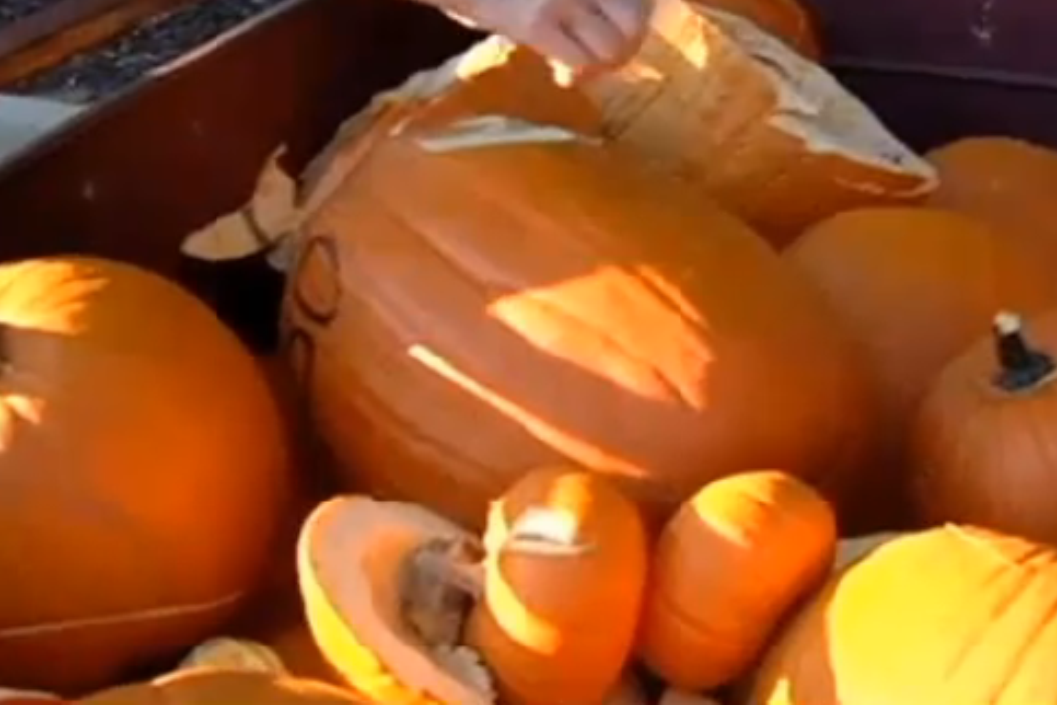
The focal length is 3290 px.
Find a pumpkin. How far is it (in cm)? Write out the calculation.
Position in the image: (554, 325)
Edges: (292, 272), (861, 390)
Span in the image = sqrt((861 - 292)^2 + (390 - 272)^2) = 581 px
Real span ≈ 35.4 cm
Depth = focal length * real span / span in the image = 3290 * 35.4 / 581 = 200.5 cm
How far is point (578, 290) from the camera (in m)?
1.989
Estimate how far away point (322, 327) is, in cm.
206.4
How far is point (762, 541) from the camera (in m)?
1.841
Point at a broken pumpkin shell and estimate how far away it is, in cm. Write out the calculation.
Position in the image: (749, 123)
Edges: (626, 62), (920, 198)
Span in the image = sqrt((920 - 626)^2 + (198 - 62)^2) = 324 px
Real span ≈ 22.6 cm
Depth = focal length * real span / span in the image = 3290 * 22.6 / 324 = 229.5 cm
